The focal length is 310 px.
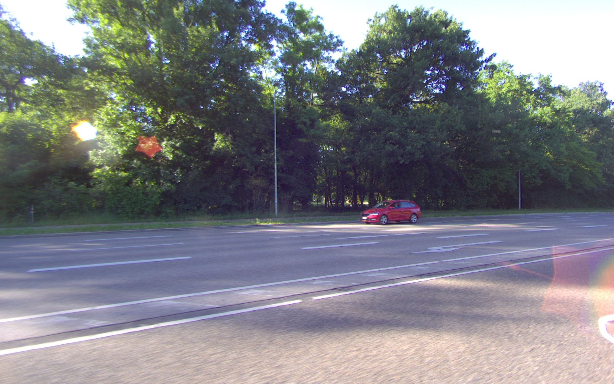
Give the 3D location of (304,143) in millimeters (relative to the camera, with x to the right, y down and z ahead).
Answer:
(-477, -4514, 29161)

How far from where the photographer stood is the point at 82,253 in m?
8.28

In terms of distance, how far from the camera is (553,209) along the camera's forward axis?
35186 mm

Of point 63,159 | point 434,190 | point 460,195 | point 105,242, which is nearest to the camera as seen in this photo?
point 105,242

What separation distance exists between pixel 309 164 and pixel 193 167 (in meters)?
10.8

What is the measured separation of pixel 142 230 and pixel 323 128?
14765 mm

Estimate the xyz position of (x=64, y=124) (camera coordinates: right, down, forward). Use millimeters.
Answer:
(-17928, -4932, 23037)

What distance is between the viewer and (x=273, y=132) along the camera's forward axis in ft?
81.8

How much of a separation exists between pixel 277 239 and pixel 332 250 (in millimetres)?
2890

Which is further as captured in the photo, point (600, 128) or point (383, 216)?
point (600, 128)

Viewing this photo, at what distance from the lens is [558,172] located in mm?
38261

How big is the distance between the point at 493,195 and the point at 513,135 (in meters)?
19.9

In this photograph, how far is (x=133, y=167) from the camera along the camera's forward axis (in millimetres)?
20897

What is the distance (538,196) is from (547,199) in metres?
1.66

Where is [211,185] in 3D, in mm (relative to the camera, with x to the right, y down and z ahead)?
(-7240, -627, 23304)

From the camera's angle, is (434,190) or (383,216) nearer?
(383,216)

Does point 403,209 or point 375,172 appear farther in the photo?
point 375,172

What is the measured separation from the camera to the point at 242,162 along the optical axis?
26.0m

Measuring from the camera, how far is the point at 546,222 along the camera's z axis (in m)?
18.9

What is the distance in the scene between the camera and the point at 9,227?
1489cm

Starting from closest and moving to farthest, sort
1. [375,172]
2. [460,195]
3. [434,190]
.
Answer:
[434,190] < [460,195] < [375,172]

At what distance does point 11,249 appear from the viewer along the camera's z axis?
9.27 meters

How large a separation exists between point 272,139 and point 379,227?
15.2 m
